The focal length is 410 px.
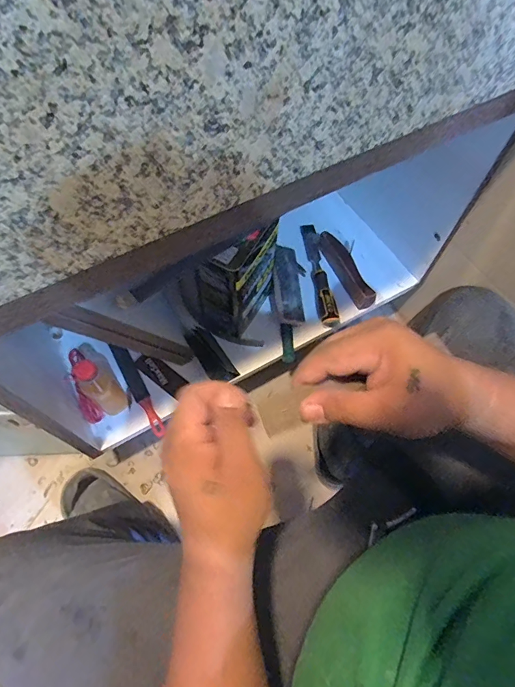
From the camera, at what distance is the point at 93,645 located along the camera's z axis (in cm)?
33.2

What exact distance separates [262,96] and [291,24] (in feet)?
0.149

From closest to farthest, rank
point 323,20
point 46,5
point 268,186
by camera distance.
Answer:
point 46,5, point 323,20, point 268,186

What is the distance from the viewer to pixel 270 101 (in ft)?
0.983

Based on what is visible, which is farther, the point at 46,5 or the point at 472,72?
the point at 472,72

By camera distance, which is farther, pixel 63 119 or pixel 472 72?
pixel 472 72

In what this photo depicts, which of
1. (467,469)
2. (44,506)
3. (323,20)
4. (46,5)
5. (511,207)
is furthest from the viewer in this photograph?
(44,506)

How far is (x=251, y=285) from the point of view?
75.4 cm

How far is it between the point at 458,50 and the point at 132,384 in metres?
0.697

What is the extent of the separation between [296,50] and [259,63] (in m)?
0.028

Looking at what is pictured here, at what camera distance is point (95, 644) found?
1.091ft

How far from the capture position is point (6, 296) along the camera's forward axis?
315 millimetres

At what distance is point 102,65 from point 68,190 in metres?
0.080

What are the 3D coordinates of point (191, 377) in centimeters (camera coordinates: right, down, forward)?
(-13.0, 6.7, 81.4)

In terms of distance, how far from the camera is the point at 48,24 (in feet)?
0.646

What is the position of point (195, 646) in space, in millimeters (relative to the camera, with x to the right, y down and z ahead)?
(-39, 188, 257)

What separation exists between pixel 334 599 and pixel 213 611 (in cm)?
11.5

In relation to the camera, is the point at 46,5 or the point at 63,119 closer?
the point at 46,5

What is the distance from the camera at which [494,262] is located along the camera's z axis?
79.5 cm

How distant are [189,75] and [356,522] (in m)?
0.397

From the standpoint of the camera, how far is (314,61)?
0.292m

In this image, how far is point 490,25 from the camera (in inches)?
13.99

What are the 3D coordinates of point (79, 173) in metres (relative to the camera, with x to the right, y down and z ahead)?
(-0.115, -0.109, 0.266)
